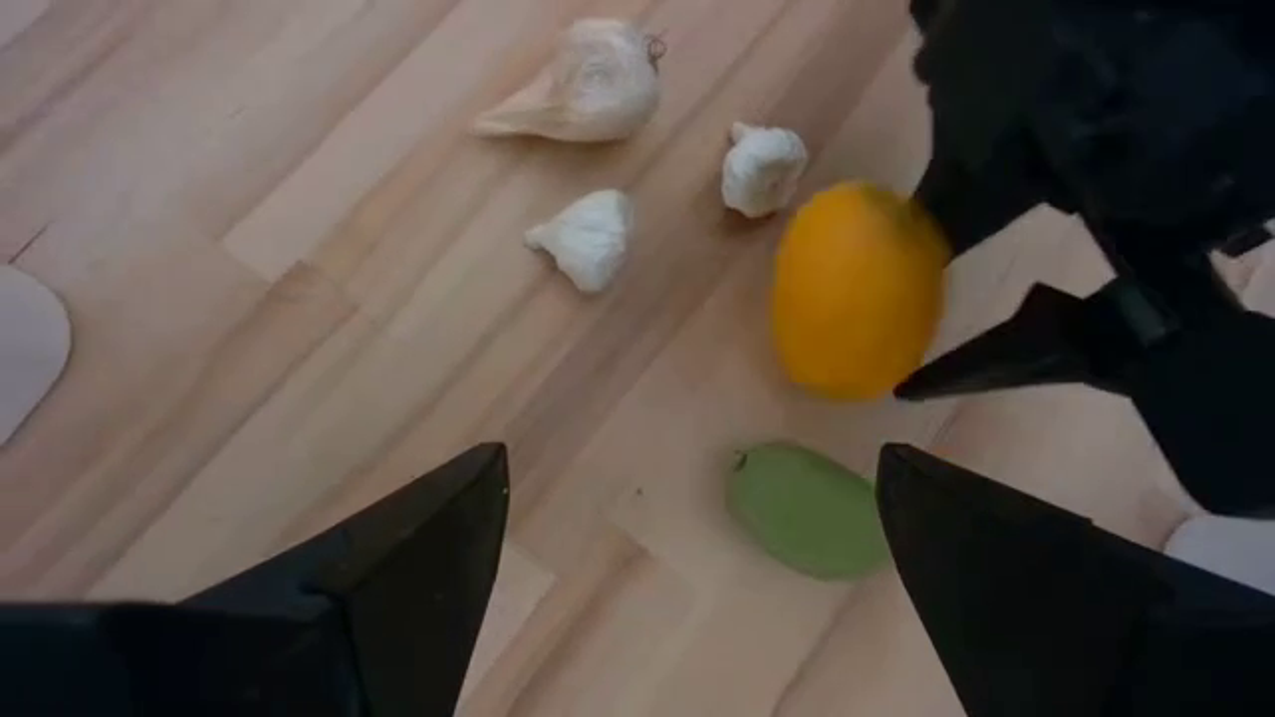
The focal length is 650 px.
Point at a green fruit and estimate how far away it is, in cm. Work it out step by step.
Pixel: (799, 500)
Endpoints: (785, 564), (836, 462)
Size in pixels = sqrt((836 - 785)^2 + (564 - 462)^2) = 114 px
Real size: about 3.8 cm
Distance = focal length * real size / size in pixels = 650 * 3.8 / 114 = 21.7 cm
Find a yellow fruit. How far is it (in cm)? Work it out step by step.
Pixel: (865, 251)
Endpoints: (842, 396), (873, 188)
Size in pixels = sqrt((873 - 842)^2 + (396 - 188)^2) = 210 px
Real size: about 6.8 cm
Distance = focal length * real size / size in pixels = 650 * 6.8 / 210 = 21.0 cm
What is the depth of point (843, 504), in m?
0.213
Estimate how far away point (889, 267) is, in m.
0.196
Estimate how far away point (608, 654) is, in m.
0.224
